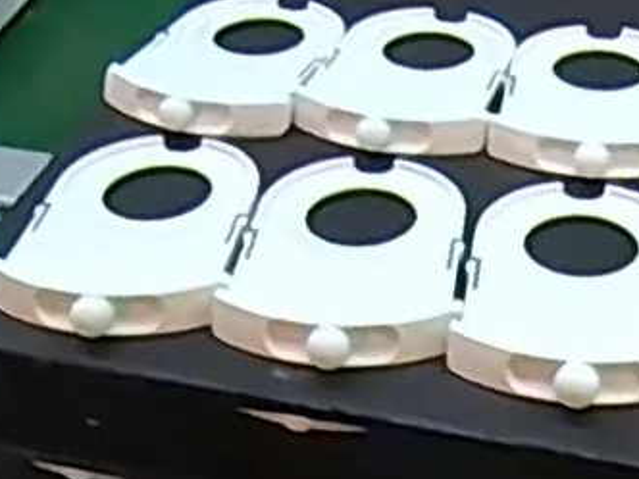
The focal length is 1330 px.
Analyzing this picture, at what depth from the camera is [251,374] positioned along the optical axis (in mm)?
316

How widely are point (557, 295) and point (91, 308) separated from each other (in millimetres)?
112

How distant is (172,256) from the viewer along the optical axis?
341 millimetres

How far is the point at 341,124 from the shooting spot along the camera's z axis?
1.257ft

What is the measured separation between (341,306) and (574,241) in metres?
0.066

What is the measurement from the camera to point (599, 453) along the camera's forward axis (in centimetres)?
28.9

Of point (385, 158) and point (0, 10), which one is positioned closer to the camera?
point (385, 158)

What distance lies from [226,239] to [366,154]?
54 millimetres

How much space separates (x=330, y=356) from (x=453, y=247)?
4.9 centimetres

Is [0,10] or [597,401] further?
[0,10]

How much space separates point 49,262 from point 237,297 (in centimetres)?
5.1

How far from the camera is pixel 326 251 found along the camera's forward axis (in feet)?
1.124

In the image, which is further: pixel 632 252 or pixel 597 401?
pixel 632 252

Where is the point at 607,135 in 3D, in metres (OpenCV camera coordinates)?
(0.080, -0.029, 0.366)

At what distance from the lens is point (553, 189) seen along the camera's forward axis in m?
0.358

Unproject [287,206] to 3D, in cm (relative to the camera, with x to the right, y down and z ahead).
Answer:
(-0.8, -0.9, 35.9)

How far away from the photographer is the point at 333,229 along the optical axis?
1.149 ft

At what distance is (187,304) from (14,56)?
0.464m

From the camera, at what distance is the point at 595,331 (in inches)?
12.06

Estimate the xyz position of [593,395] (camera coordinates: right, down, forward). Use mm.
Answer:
(61, 35, 293)

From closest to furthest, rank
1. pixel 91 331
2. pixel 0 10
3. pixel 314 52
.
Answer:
pixel 91 331 < pixel 314 52 < pixel 0 10

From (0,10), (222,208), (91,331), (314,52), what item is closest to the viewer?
(91,331)

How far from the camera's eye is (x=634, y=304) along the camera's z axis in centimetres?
31.4
